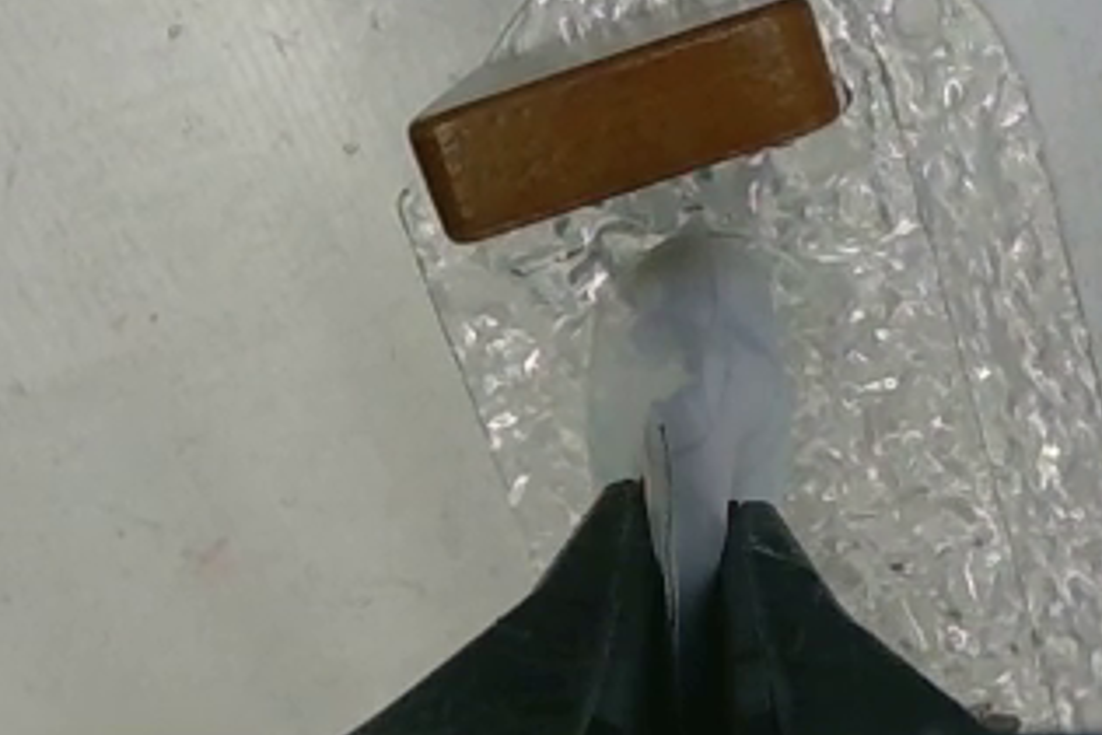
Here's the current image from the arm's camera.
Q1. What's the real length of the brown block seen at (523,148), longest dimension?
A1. 5.8 cm.

